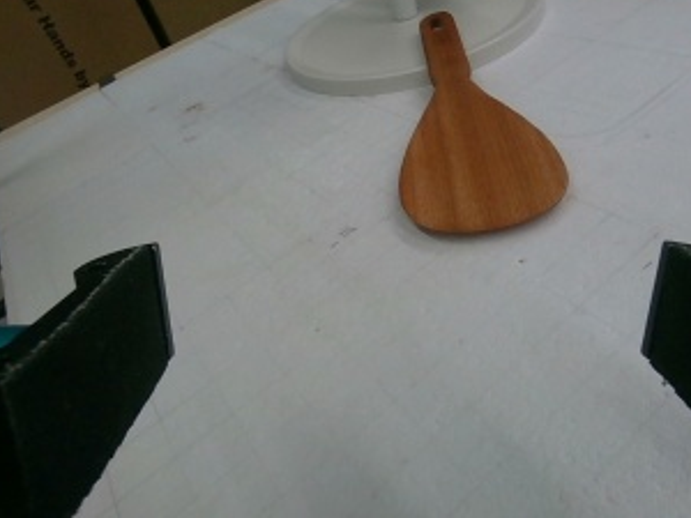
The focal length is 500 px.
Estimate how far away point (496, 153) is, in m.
0.240
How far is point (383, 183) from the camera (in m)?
0.264
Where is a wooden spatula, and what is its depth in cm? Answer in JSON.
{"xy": [482, 173], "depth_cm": 23.2}
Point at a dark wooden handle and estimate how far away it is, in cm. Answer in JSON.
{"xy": [447, 65], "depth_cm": 30.4}
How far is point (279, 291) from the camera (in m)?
0.225
